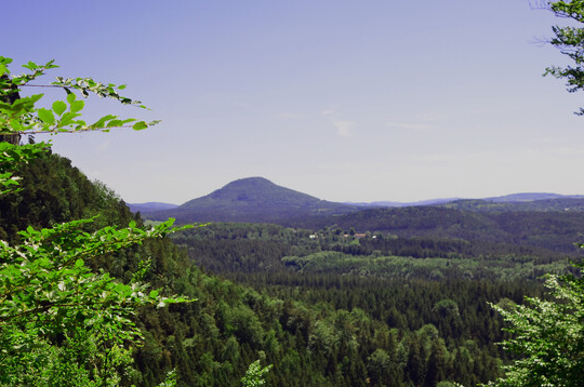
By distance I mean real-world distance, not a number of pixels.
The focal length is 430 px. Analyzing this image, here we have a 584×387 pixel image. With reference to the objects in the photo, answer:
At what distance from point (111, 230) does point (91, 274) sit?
41 cm

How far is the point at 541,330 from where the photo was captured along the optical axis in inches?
390

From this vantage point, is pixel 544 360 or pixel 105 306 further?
pixel 544 360

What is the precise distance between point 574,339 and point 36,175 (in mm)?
84401

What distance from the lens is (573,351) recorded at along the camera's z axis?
881 centimetres

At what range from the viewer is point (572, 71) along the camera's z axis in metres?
9.40

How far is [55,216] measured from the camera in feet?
250

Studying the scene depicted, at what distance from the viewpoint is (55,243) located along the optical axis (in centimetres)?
382

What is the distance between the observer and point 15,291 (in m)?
3.21

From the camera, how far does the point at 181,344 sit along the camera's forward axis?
72.8 metres

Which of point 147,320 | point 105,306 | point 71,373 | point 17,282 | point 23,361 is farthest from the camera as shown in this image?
point 147,320

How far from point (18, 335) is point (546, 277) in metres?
12.0

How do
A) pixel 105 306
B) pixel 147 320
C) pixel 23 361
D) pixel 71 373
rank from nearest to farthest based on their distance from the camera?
pixel 105 306
pixel 23 361
pixel 71 373
pixel 147 320

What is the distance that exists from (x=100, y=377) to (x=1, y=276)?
6.64 meters

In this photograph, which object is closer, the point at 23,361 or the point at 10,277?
the point at 10,277

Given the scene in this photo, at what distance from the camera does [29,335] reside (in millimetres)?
3674

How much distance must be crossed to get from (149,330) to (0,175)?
75118 millimetres

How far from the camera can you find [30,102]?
1848 millimetres

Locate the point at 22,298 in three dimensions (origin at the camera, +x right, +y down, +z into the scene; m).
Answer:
(-1.93, 0.77, 3.13)

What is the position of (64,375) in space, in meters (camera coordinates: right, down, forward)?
(-4.44, 3.59, 8.42)

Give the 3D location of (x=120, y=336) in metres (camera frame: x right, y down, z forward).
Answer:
(-1.66, 1.41, 4.18)

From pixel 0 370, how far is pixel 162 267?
248 ft

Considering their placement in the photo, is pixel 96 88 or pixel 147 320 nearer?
pixel 96 88
